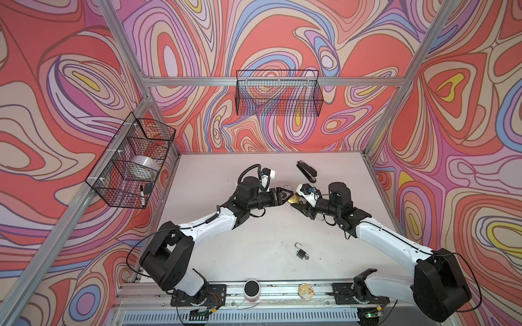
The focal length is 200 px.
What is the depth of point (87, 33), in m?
0.65
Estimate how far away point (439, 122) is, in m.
0.76
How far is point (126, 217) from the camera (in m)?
0.82
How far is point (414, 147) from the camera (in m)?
0.88
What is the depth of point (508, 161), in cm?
55.1
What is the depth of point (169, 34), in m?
0.80
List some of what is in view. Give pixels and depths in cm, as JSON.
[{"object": "white tape roll", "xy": [145, 167], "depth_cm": 70.7}]
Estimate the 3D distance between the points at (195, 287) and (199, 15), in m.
0.97
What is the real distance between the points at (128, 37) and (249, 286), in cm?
106.6
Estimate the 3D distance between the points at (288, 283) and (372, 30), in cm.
107.1
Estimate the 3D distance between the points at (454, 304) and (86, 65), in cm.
116.5
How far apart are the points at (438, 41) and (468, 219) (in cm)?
68.4
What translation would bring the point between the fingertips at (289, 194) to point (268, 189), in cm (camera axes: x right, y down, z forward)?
-8.4, -2.5, -6.5
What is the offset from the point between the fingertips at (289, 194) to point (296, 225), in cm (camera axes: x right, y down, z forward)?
5.3, 16.5, 13.9
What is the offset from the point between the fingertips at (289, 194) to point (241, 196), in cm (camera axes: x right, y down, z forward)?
-17.8, -0.6, -13.7
